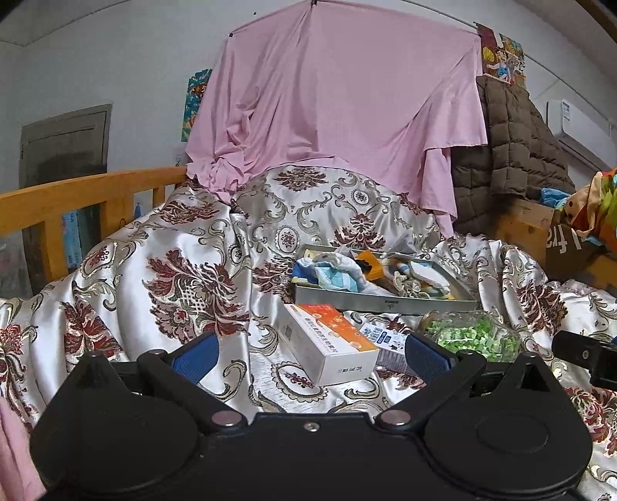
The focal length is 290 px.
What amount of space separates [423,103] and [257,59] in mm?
808

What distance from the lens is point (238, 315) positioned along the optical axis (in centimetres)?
38.2

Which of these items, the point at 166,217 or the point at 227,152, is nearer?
the point at 166,217

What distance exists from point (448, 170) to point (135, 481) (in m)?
1.122

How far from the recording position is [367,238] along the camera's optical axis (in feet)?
2.648

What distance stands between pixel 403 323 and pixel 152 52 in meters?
1.687

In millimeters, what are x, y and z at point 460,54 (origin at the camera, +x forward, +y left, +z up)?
(1055, -774, 1107)

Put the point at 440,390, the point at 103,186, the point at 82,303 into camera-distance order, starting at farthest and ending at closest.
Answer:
the point at 103,186
the point at 82,303
the point at 440,390

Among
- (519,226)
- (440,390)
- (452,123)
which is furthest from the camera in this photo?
(452,123)

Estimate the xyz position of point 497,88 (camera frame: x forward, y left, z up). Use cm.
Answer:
(78.8, -71.7, 68.7)

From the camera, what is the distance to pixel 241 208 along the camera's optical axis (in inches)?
32.16

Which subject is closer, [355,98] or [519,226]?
[519,226]

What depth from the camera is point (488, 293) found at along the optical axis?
21.65 inches

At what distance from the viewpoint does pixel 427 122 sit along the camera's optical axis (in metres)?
1.028

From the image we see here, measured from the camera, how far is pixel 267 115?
1138 mm

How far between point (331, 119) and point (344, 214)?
0.589m

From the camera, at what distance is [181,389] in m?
0.070

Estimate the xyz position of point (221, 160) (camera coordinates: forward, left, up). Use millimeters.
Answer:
(1064, 364, 425)

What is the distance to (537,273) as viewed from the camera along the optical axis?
55.8cm

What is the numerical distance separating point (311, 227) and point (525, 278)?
1.920 feet

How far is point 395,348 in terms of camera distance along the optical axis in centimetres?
38.5

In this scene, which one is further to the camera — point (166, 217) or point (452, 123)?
point (452, 123)

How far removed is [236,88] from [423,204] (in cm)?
96.3
